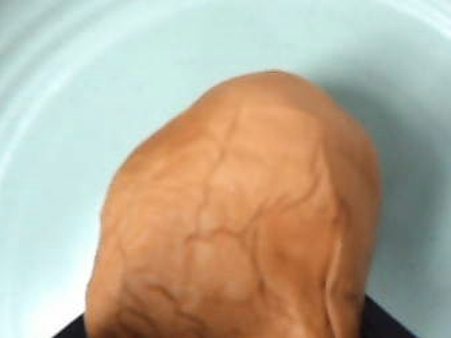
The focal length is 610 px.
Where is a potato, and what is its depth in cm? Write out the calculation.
Location: (230, 277)
Endpoints: (91, 274), (363, 302)
Size in the image = √((363 − 91)² + (302 − 274)²) = 273 px
Actual size ≈ 4.3 cm
Depth = focal length × actual size ÷ size in the image = 610 × 4.3 ÷ 273 = 9.6 cm
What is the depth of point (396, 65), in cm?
14.6
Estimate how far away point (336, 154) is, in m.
0.096
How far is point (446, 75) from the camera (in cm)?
14.3
